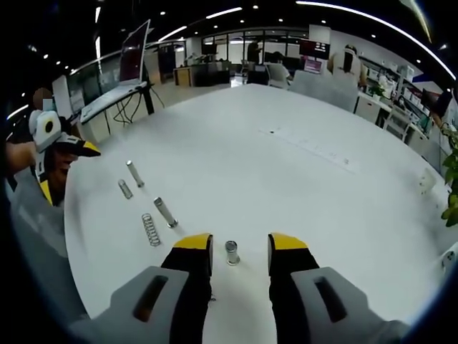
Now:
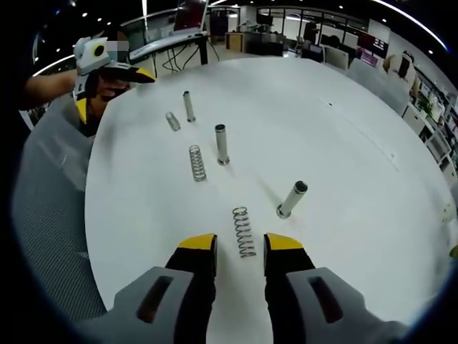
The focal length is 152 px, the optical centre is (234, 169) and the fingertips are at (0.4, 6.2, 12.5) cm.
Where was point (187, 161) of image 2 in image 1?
[142, 229]
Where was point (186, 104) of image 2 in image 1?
[132, 173]
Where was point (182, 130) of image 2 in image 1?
[134, 197]
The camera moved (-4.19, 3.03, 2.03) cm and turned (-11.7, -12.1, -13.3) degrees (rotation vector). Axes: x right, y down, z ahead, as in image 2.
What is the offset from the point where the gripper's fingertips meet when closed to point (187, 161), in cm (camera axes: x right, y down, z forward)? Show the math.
Match in image 1: (142, 229)
Lens distortion: too large to triangulate
Estimated depth ≈ 20.6 cm
Right of the camera ≈ -6.6 cm
Down from the camera ≈ -1.1 cm
Offset = (right, down, depth) - fingertips = (-6.6, -1.1, 20.6) - (0.4, 6.2, 12.5) = (-7.0, -7.3, 8.1) cm
Is that point where the fingertips would close? no
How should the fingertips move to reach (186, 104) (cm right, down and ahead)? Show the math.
Match in image 1: (132, 173)
Lens distortion: too large to triangulate
Estimated depth ≈ 23.4 cm
Right of the camera ≈ -8.2 cm
Down from the camera ≈ -11.2 cm
Offset = (right, down, depth) - fingertips = (-8.2, -11.2, 23.4) - (0.4, 6.2, 12.5) = (-8.6, -17.4, 10.9) cm
Is that point where the fingertips would close? no
